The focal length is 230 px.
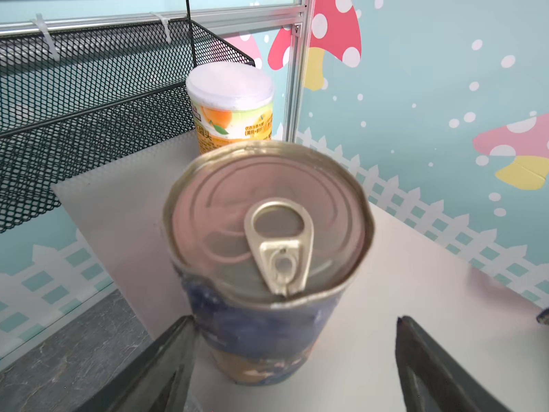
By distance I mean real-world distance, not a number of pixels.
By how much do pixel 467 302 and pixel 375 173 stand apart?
506 millimetres

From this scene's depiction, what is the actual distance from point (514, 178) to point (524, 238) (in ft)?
0.460

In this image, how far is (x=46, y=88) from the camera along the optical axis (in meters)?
0.315

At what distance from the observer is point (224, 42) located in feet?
1.097

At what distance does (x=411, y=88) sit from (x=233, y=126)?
467 millimetres

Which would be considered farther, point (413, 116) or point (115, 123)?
point (413, 116)

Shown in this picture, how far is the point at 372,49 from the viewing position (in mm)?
488

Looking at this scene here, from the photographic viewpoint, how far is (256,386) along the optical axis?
0.135 metres

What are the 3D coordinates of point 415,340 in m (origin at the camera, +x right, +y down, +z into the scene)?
(0.048, 0.043, 0.076)

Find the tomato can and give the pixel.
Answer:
(267,228)

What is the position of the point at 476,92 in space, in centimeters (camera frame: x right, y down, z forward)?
(38.6, -20.1, 39.9)

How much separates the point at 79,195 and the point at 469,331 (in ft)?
1.105

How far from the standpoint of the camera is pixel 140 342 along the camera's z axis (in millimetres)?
467

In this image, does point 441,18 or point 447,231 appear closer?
point 441,18

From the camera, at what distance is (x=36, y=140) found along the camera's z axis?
0.201 metres

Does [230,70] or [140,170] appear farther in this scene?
[140,170]

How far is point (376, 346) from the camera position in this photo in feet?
0.497

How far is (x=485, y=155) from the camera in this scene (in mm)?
434
